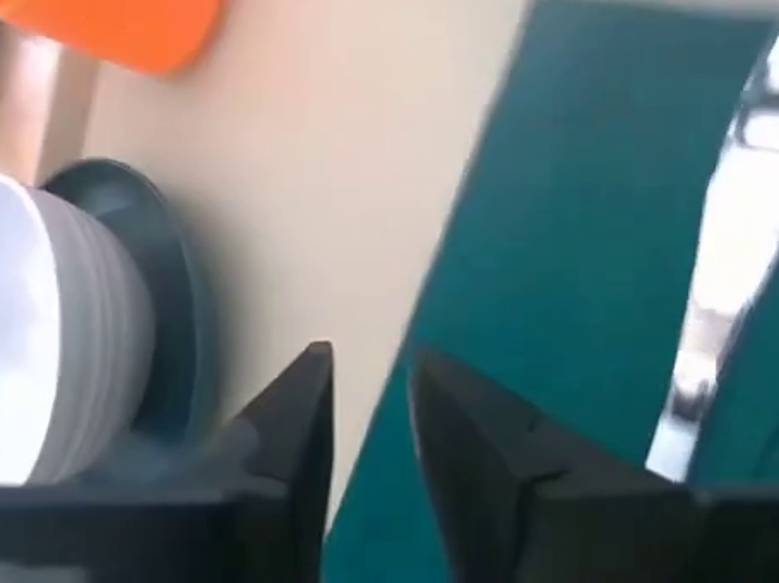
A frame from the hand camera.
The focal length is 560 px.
Operator: The dark round plate near column 101, row 187: nearer than 10 cm to the end effector's fingertips?
Robot: nope
